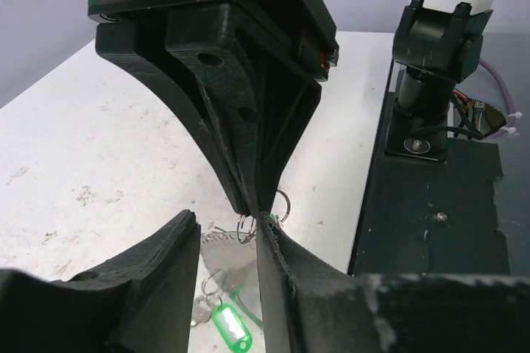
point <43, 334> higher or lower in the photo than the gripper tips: lower
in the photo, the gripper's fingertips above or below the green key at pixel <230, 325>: above
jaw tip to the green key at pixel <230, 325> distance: 18 centimetres
